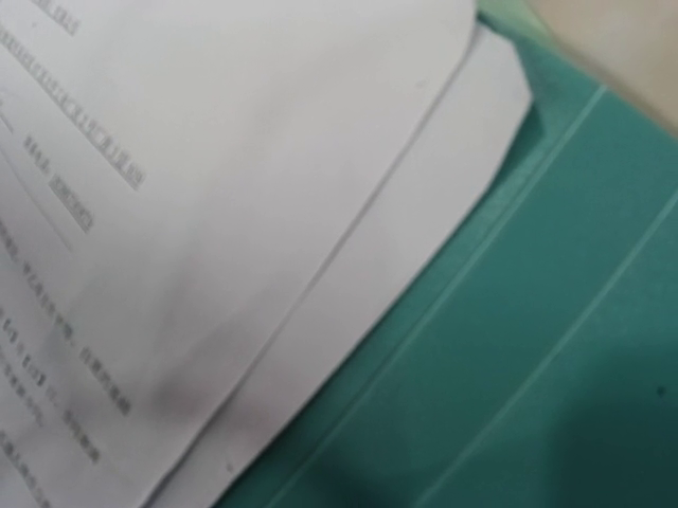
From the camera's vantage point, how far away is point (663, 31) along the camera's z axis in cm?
10.2
